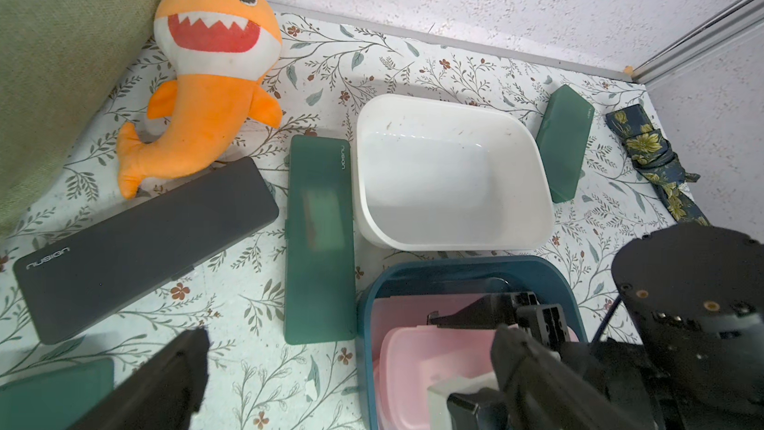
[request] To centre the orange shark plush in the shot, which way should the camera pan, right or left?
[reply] left
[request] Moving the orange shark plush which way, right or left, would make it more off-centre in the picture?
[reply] left
